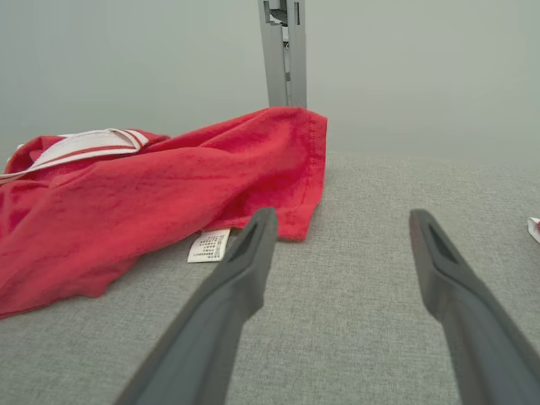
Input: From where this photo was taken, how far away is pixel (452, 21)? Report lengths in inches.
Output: 20.2
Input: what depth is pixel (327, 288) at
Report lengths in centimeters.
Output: 22.2
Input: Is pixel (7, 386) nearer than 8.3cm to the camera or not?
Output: no
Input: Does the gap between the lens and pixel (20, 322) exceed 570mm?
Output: no
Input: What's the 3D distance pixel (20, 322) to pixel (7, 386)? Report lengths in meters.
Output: 0.042
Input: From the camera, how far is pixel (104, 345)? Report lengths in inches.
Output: 8.3
